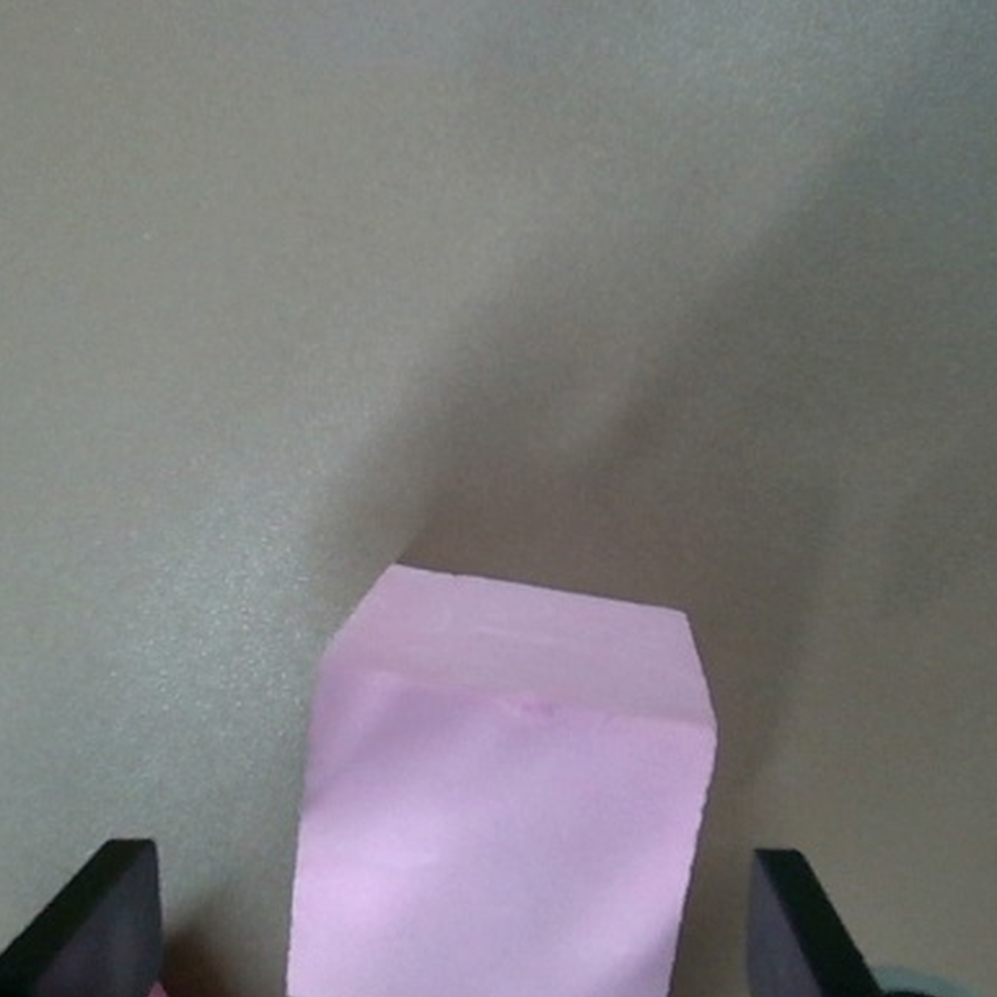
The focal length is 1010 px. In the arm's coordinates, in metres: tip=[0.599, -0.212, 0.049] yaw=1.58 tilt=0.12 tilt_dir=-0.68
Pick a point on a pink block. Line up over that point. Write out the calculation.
Pink block: pixel (498, 835)
Where the gripper would land: (455, 900)
Gap right in the image ≈ 0.007 m
Gap up in the image ≈ 0.014 m
Image right, in the arm's axes = (cos(yaw), sin(yaw)) = (cos(1.58), sin(1.58)) = (-0.009, 1.000)
Image up, in the arm's axes = (-sin(yaw), cos(yaw)) = (-1.000, -0.009)
Move = gap right * image right + gap up * image up = 0.007 * (-0.009, 1.000) + 0.014 * (-1.000, -0.009) = (-0.014, 0.007) m
Target = tip + move = (0.599, -0.212) + (-0.014, 0.007) = (0.585, -0.205) m
Length of the move = sqrt((-0.014)^2 + 0.007^2) = 0.016 m
Lined up before the move (within 0.02 m)? 0.016 < 0.02, so yes
